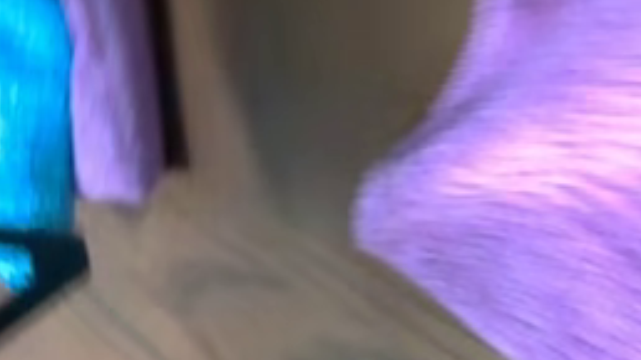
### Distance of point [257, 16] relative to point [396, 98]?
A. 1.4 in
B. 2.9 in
B

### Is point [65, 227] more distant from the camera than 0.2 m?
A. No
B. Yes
B

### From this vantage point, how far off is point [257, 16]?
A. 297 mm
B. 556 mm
A

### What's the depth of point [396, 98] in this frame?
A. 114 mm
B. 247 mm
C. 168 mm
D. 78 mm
B

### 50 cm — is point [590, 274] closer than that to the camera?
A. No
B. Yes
B

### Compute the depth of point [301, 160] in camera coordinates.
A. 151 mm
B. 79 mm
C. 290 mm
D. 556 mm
C

